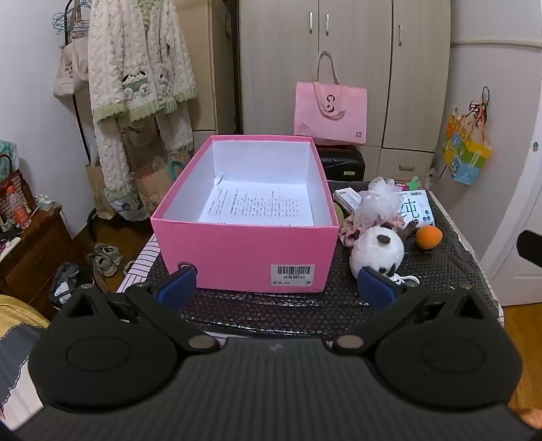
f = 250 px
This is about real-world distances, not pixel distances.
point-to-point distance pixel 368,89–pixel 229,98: 76 cm
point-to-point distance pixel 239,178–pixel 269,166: 7 cm
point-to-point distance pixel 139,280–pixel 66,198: 128 cm
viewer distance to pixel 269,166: 52 cm
